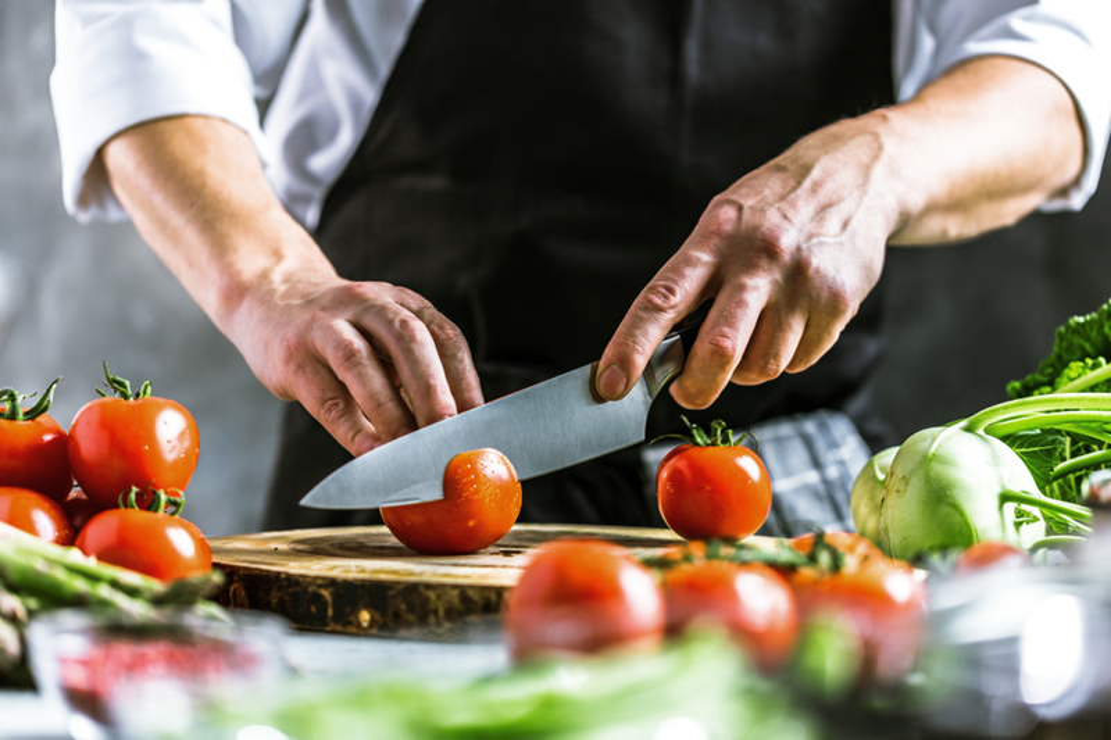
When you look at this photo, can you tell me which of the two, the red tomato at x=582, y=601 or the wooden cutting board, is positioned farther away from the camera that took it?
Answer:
The wooden cutting board.
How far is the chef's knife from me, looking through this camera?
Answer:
Close to 0.836 meters.
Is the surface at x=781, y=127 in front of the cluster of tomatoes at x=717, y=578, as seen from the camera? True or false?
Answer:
False
